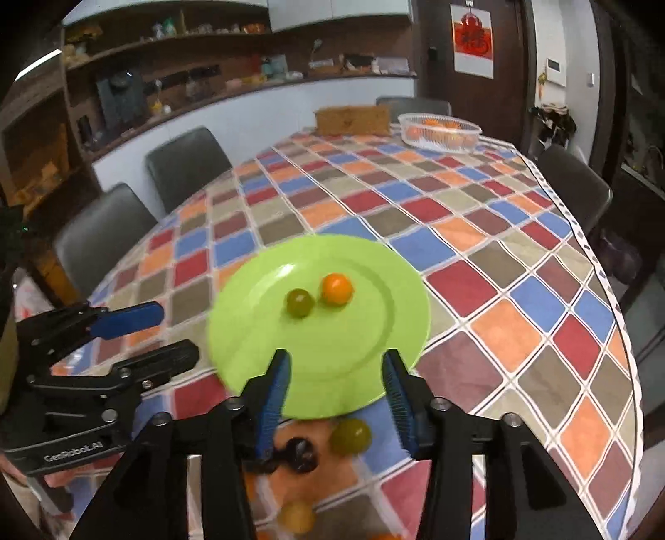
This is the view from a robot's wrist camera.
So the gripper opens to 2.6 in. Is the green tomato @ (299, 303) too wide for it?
no
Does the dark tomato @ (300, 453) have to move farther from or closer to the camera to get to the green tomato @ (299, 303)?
farther
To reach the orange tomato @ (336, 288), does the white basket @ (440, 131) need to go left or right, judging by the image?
left
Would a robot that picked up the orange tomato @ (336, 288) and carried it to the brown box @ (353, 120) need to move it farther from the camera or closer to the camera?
farther
